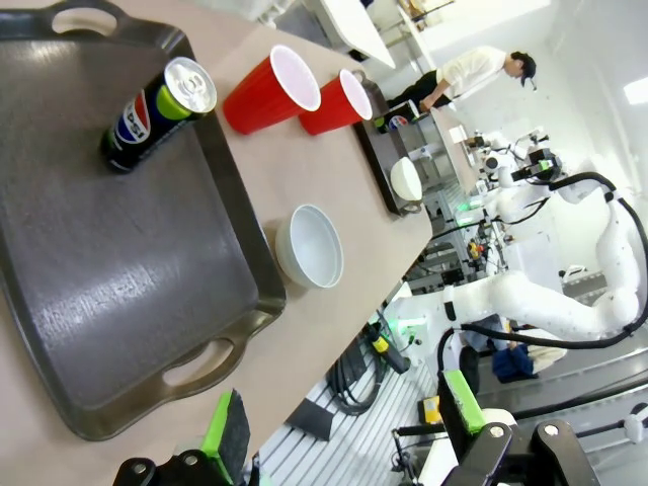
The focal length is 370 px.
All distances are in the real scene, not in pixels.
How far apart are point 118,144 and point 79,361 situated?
18.6cm

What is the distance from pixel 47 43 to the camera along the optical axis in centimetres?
24.9

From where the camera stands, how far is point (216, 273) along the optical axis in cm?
38.4

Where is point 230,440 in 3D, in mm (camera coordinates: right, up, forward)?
(-27, -59, 102)

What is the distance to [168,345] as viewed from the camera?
1.032 ft

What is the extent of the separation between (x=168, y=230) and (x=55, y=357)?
0.17m

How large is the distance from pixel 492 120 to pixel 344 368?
4452 millimetres

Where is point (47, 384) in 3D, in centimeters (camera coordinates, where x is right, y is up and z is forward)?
(-19.1, -9.4, 19.8)

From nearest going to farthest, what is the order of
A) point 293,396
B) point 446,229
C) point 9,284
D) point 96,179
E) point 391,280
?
1. point 9,284
2. point 96,179
3. point 293,396
4. point 391,280
5. point 446,229

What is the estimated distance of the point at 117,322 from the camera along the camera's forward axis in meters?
0.28

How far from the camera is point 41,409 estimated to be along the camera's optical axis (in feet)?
0.65

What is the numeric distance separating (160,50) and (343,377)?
68.8cm

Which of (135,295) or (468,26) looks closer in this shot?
(135,295)

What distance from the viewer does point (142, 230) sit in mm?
318

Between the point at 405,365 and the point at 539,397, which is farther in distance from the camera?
the point at 539,397

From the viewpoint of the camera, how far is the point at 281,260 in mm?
449

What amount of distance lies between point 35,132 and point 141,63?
166 millimetres

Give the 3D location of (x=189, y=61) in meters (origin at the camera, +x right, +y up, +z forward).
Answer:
(-0.103, 0.154, 0.259)

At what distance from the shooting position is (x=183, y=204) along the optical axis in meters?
0.37

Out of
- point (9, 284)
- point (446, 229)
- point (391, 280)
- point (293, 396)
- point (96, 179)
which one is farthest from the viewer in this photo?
point (446, 229)

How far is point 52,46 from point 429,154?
106.11 inches

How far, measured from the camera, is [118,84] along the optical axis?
0.32 meters

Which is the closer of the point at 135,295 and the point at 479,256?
the point at 135,295
